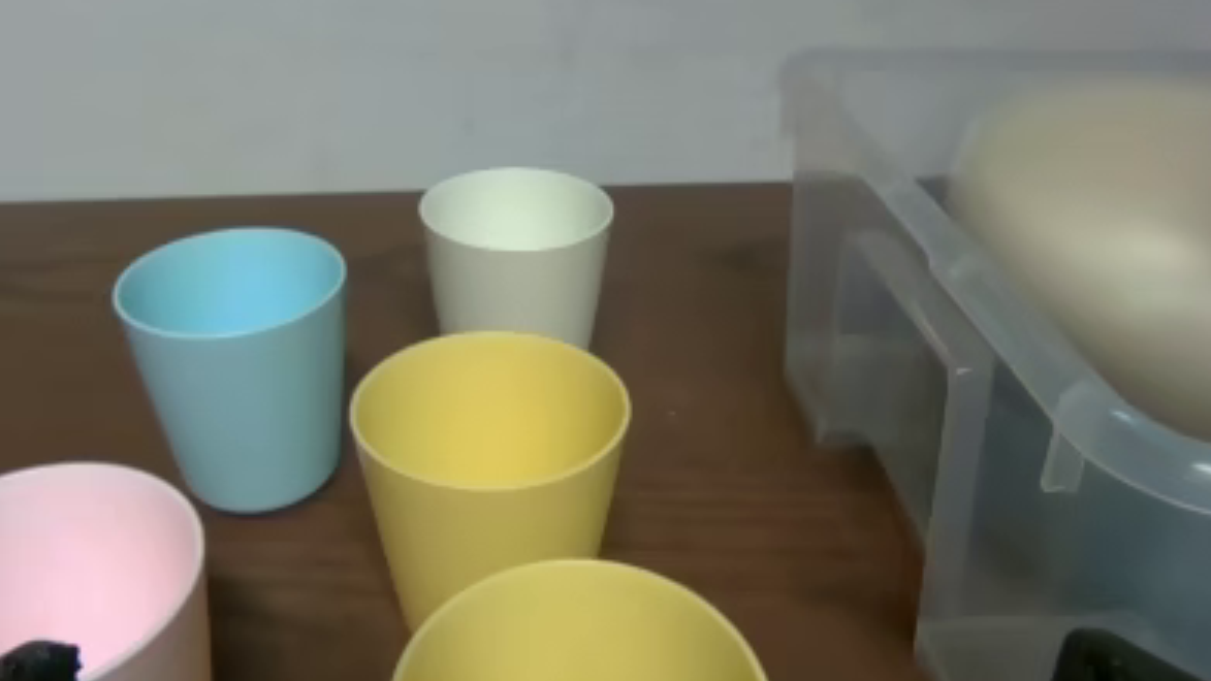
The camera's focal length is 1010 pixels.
For a 140 mm opening, is the light blue cup @ (233, 298) narrow enough? Answer yes or no. -> Yes
For this photo, is the pink cup @ (54, 552) or the light blue cup @ (233, 298) closer to the camera? Tell me briefly. -> The pink cup is the nearer one.
Please estimate how far the light blue cup @ (233, 298) lies from the pink cup @ (54, 552). Report lengths in millimetres. Tell me briefly. -> Straight line: 127 mm.
